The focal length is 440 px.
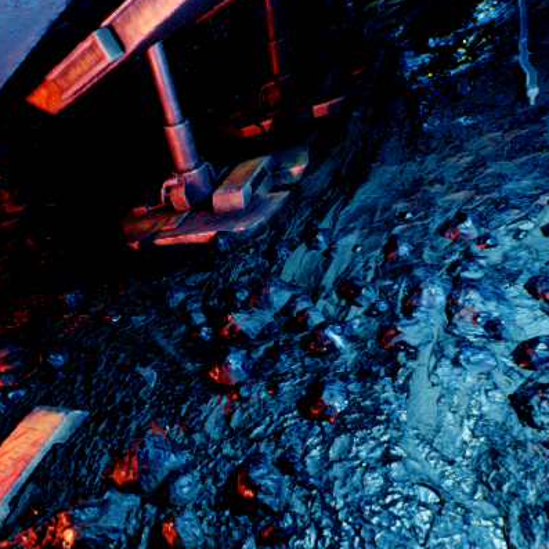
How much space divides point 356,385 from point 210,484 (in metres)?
0.88

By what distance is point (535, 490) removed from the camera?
5.46 feet

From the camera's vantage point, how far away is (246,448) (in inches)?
80.6

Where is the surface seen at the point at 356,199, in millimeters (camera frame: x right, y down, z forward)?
(677, -616, 3979)

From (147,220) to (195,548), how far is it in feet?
12.6

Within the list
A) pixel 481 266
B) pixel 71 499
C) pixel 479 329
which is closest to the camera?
pixel 71 499

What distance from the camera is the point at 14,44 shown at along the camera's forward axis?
4.64ft

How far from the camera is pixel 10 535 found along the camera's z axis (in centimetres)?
189

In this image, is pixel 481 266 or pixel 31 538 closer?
pixel 31 538

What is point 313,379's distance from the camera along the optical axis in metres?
2.38

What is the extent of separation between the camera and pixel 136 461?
1.97 metres

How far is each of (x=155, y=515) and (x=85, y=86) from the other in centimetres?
328

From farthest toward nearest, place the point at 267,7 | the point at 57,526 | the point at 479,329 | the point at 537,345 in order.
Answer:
1. the point at 267,7
2. the point at 479,329
3. the point at 537,345
4. the point at 57,526

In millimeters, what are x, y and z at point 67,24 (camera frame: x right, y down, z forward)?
(-1348, -1595, 2893)

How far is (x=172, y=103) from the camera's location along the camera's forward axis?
433 centimetres

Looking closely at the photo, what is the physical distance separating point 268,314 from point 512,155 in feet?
7.89

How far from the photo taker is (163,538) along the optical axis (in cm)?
171

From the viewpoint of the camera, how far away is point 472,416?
2010 mm

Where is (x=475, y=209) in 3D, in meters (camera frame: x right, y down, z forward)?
(1.39, -0.43, 3.35)

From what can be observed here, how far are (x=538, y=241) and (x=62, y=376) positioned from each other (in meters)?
3.19

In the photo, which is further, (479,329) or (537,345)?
(479,329)

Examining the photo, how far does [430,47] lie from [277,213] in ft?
15.9

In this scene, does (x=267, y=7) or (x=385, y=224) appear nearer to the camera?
(x=385, y=224)
